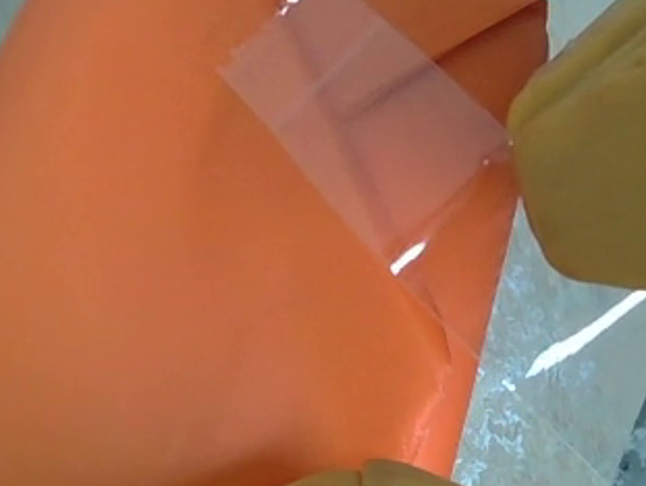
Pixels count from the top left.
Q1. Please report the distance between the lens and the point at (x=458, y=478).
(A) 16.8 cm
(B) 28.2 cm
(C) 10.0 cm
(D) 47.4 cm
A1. B

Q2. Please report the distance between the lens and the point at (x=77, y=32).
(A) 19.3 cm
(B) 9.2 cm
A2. B

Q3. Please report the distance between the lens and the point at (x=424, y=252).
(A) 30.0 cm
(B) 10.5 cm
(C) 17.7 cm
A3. B

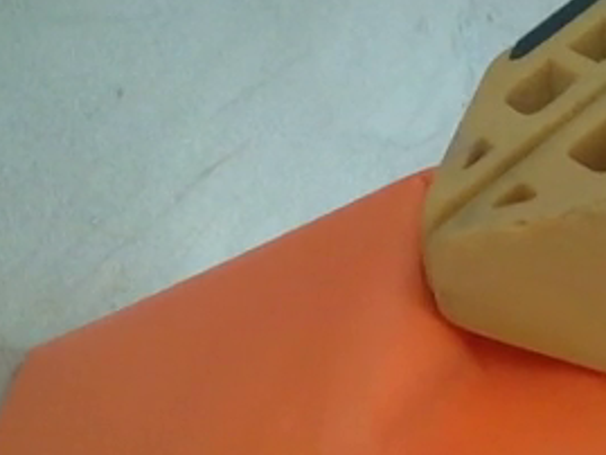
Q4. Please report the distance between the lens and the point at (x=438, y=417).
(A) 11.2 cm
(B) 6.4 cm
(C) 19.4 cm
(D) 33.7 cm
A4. A

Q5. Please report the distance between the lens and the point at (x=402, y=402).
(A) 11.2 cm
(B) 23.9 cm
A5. A

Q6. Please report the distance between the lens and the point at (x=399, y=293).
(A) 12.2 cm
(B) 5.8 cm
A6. A

